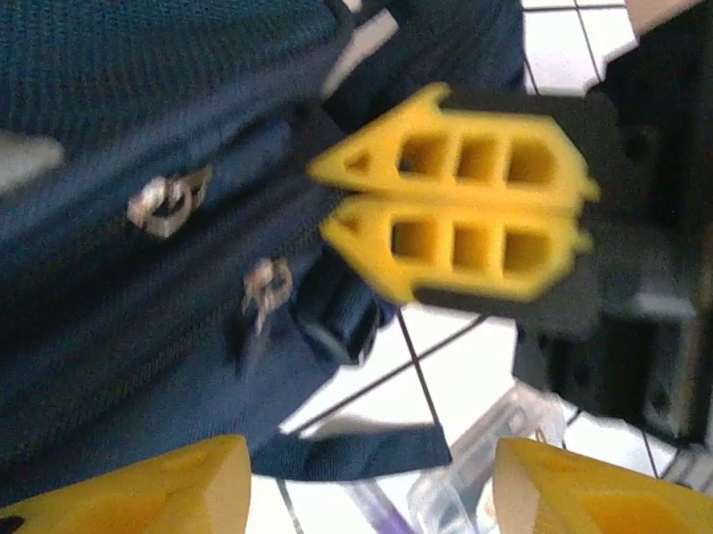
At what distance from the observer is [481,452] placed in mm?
308

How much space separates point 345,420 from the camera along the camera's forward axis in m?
0.270

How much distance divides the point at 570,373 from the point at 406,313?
0.157m

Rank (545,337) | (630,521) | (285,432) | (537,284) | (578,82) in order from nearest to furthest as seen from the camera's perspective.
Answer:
(630,521), (537,284), (545,337), (285,432), (578,82)

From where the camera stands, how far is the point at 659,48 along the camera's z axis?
12.5 centimetres

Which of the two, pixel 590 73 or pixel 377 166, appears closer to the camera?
pixel 377 166

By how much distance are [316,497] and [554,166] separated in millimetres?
205

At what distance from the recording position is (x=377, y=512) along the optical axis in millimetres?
270

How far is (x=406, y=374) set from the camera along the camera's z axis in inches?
11.65

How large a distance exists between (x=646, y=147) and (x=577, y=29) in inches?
15.92

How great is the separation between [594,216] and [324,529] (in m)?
0.209

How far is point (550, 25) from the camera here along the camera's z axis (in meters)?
0.430

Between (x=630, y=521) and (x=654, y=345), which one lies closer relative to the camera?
(x=630, y=521)

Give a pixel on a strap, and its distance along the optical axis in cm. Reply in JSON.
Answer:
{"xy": [365, 448], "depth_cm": 26.8}

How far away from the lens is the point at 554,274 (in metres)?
0.113

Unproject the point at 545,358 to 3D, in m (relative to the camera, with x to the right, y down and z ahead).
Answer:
(0.057, 0.028, 0.157)

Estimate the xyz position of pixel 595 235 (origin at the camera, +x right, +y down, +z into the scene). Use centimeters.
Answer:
(5.2, -0.7, 11.2)

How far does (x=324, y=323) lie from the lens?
189mm
